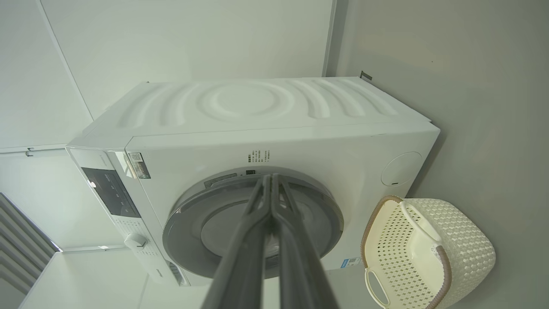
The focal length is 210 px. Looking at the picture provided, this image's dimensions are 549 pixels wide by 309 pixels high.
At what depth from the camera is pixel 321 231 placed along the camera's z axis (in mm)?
552

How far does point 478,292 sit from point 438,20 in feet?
2.000

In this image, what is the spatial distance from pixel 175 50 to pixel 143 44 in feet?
0.392

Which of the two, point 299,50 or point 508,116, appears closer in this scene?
point 508,116

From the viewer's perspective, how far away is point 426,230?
40.0cm

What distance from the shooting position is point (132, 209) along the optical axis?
1.524 feet

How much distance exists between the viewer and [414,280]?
0.566 metres

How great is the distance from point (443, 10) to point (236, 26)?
26.91 inches

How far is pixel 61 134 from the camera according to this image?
3.053ft

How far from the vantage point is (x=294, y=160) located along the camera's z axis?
0.456m

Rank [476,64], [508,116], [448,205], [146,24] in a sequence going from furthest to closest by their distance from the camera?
[146,24] > [448,205] > [476,64] > [508,116]

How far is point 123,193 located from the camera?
1.438 ft

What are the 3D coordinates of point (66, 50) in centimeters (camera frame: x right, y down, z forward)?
(-81.0, -40.8, 79.4)

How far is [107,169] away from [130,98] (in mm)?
249

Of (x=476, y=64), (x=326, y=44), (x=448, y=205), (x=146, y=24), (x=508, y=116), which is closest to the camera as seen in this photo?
(x=508, y=116)

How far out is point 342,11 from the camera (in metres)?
0.874

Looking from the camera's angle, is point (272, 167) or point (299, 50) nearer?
point (272, 167)

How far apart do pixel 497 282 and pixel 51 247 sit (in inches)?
80.54

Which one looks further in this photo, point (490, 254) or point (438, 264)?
point (438, 264)

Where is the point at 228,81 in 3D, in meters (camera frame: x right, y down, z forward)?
(-0.140, -0.226, 0.663)

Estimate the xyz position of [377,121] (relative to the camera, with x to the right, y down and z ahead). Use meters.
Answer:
(0.243, -0.077, 0.493)

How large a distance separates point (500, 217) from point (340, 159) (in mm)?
309

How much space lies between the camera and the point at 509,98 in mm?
351
